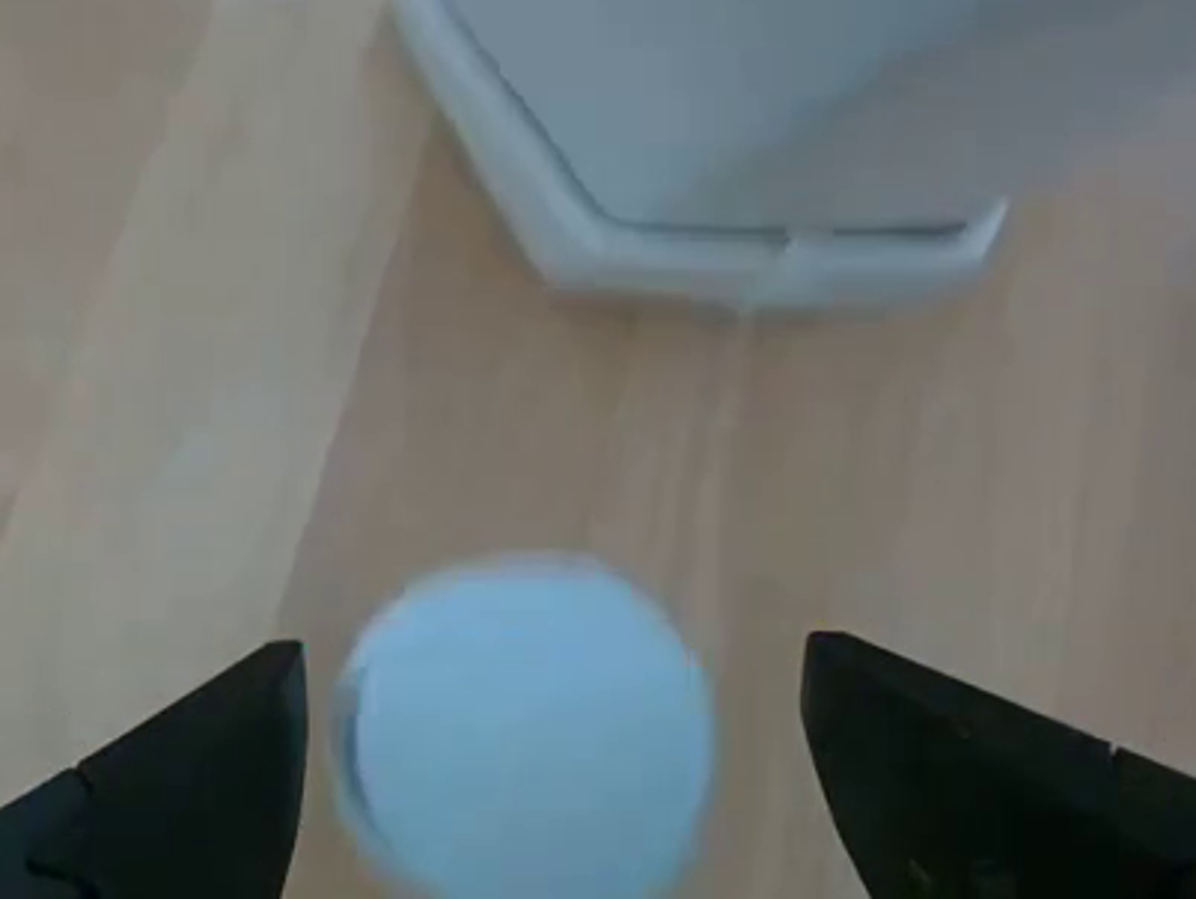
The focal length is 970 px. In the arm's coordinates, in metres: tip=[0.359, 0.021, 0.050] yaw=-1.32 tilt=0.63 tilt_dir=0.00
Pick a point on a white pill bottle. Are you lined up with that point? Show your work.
White pill bottle: pixel (525, 754)
Going straight down, the gripper lands at: (549, 665)
Gap right in the image: about -0.008 m
Gap up in the image: about -0.009 m
Image right, in the arm's axes = (cos(yaw), sin(yaw)) = (cos(-1.32), sin(-1.32)) = (0.248, -0.969)
Image up, in the arm's axes = (-sin(yaw), cos(yaw)) = (0.969, 0.248)
Move = gap right * image right + gap up * image up = -0.008 * (0.248, -0.969) + (-0.009) * (0.969, 0.248) = (-0.011, 0.006) m
Target = tip + move = (0.359, 0.021) + (-0.011, 0.006) = (0.348, 0.027) m
Length of the move = sqrt((-0.011)^2 + 0.006^2) = 0.013 m
Lined up (within 0.02 m)? 0.013 < 0.02, so yes
